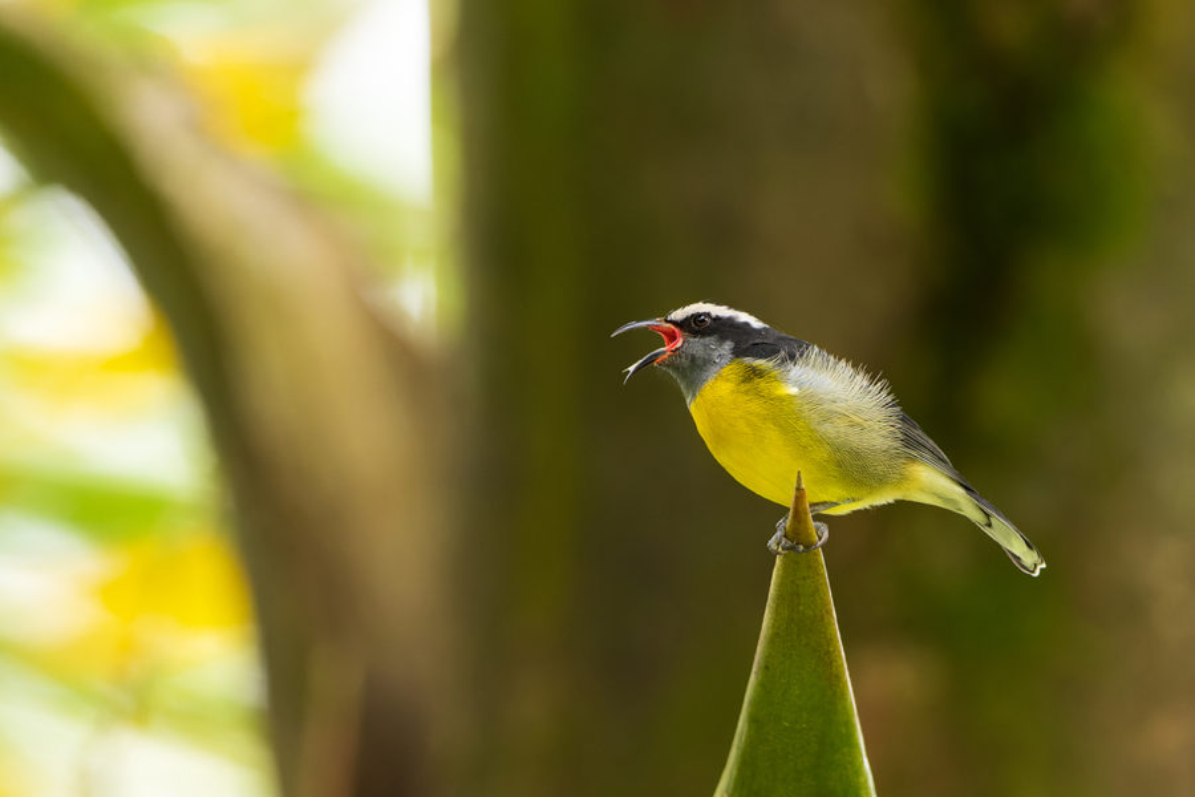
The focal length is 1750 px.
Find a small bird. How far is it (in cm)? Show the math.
Position in the image: (810, 425)
Opposite edges: (623, 326), (1041, 561)
Size in the image = sqrt((1041 - 623)**2 + (561 - 326)**2) = 480 px
True size ~ 10.6 cm
Depth = focal length * true size / size in the image = 1750 * 10.6 / 480 = 38.6 cm
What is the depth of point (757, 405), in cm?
39.3
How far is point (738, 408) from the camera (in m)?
0.390
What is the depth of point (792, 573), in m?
0.317
